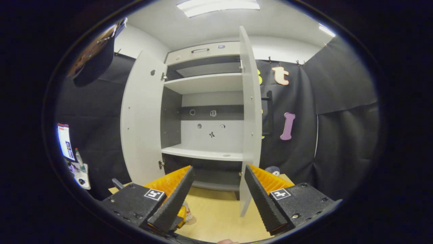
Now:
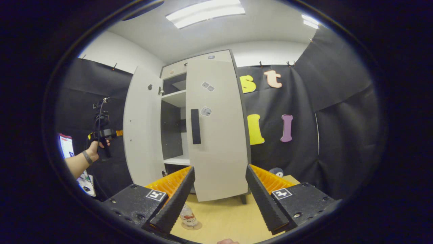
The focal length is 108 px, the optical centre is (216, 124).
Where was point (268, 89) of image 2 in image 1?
[274, 85]
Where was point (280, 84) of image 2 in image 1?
[287, 82]
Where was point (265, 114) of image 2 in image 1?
[267, 109]
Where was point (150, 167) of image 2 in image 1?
[147, 158]
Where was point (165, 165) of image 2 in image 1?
[163, 155]
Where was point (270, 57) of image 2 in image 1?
[280, 54]
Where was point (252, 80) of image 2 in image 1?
[259, 74]
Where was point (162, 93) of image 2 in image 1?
[165, 78]
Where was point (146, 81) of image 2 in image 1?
[149, 66]
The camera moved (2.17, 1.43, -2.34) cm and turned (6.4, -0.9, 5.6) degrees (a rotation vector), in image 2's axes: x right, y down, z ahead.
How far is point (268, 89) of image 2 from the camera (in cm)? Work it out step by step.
Same point in image 1: (274, 85)
Lens distortion: too large to triangulate
Depth by eye ≈ 100.1 cm
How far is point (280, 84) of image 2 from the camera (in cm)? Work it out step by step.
Same point in image 1: (287, 82)
Lens distortion: too large to triangulate
Depth by eye ≈ 97.4 cm
